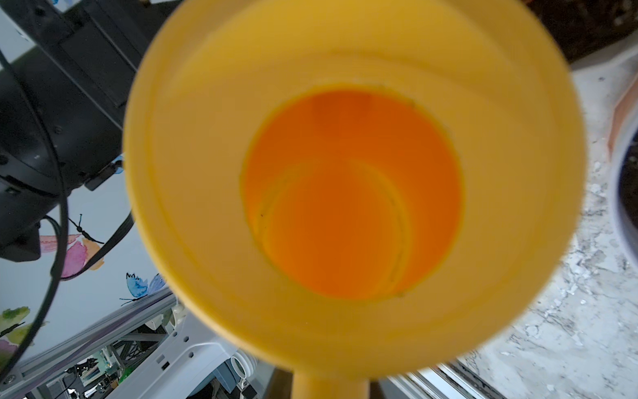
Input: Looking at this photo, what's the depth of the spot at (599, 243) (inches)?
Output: 8.5 in.
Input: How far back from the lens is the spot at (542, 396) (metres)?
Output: 0.272 m.
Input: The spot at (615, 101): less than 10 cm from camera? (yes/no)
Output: No.
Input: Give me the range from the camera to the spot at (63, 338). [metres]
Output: 0.477 m.
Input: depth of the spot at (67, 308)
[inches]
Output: 18.5 in.
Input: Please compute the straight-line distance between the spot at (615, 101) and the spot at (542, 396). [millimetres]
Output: 262 mm.
